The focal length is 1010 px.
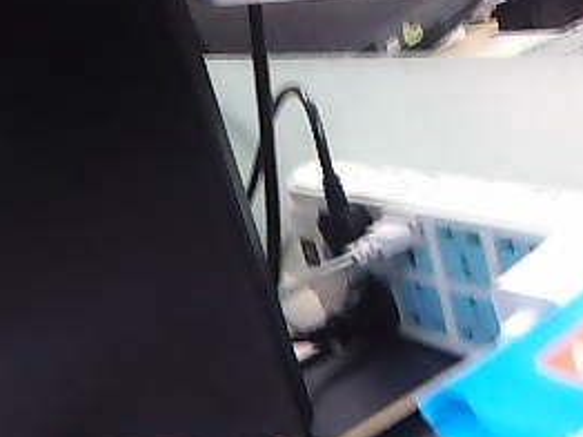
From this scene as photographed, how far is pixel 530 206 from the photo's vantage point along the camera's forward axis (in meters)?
0.505

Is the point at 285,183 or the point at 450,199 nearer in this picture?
the point at 450,199

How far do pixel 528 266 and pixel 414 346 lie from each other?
5.98 inches

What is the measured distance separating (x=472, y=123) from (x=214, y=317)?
20.0 centimetres

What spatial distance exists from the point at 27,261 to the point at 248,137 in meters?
0.226

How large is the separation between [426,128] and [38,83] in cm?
25.1

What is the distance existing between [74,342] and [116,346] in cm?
2.1

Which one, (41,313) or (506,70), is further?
(506,70)

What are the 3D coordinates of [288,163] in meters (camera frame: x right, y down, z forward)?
(-0.002, -0.035, 0.666)

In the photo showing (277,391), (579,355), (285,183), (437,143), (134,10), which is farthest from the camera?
(285,183)

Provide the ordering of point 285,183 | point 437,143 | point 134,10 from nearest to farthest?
1. point 134,10
2. point 437,143
3. point 285,183

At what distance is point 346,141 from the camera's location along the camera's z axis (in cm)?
64.9

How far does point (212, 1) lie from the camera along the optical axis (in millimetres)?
362

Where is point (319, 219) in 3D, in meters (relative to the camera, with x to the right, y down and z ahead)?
(0.016, 0.001, 0.589)

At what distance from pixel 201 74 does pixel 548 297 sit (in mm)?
173

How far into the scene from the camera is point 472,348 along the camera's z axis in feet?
1.850

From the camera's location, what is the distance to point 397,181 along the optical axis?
23.25 inches

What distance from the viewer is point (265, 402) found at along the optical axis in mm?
436

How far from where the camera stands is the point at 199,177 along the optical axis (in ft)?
1.299

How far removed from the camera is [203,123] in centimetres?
38.7

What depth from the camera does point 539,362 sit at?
0.752 feet

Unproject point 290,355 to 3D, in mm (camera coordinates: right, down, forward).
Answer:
(0, 58, 425)
